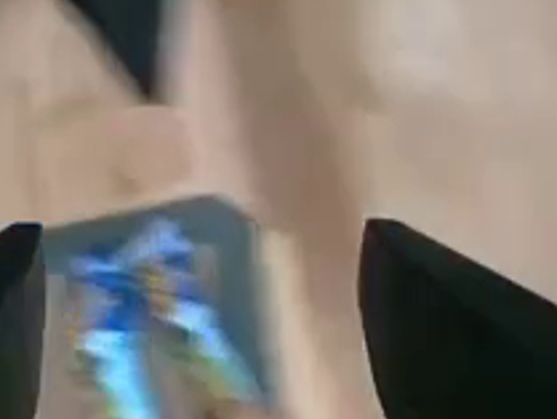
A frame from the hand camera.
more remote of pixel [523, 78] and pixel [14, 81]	pixel [14, 81]
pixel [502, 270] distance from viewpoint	40.5 cm
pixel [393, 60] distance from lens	44.8 cm
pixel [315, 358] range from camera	41.6 cm
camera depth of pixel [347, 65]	45.4 cm
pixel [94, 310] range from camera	43.8 cm
